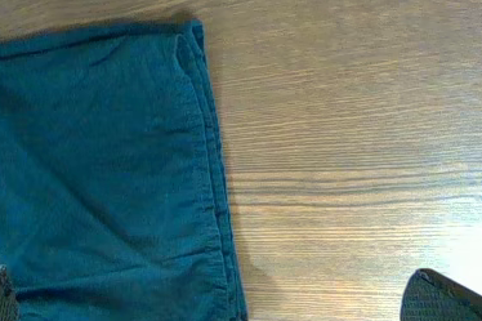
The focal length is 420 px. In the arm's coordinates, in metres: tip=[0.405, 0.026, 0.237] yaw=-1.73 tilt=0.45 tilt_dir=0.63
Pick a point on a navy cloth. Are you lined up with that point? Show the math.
Navy cloth: at (19, 154)
Going straight down, the gripper lands at: (314, 145)
Gap right in the picture ≈ -0.283 m
Gap up in the picture ≈ -0.022 m
Picture right, in the arm's axes = (cos(yaw), sin(yaw)) = (cos(-1.73), sin(-1.73)) = (-0.159, -0.987)
Picture up, in the arm's axes = (-sin(yaw), cos(yaw)) = (0.987, -0.159)
Move = gap right × picture right + gap up × picture up = -0.283 × (-0.159, -0.987) + (-0.022) × (0.987, -0.159) = (0.023, 0.283) m
Goal = tip + move = (0.405, 0.026) + (0.023, 0.283) = (0.428, 0.309) m
Length of the move = √(0.023² + 0.283²) = 0.284 m
Lined up (within 0.02 m)? 0.284 ≥ 0.02, so no
